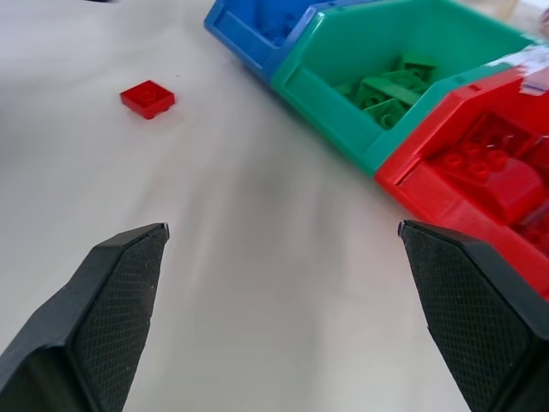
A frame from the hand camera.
**Question:** The surface at (261, 57) closer than 200 millimeters to the lens? Write 1 for yes and 0 for no.
**Answer:** 0

**Question:** In three-dimensional space, how far apart are the surface at (265, 48) and the surface at (261, 57)? Use a full sentence.
**Answer:** The 3D distance between the surface at (265, 48) and the surface at (261, 57) comes to 8 millimeters.

**Question:** Could you estimate how far the surface at (327, 370) is from the camera? Use a full sentence.
**Answer:** The surface at (327, 370) has a depth from the camera of 169 millimeters.

**Question:** Which has the larger distance to the camera, the surface at (265, 48) or the surface at (464, 104)? Use a full sentence.
**Answer:** In terms of distance to the camera, between the surface at (265, 48) and the surface at (464, 104) the larger belongs to the surface at (265, 48).

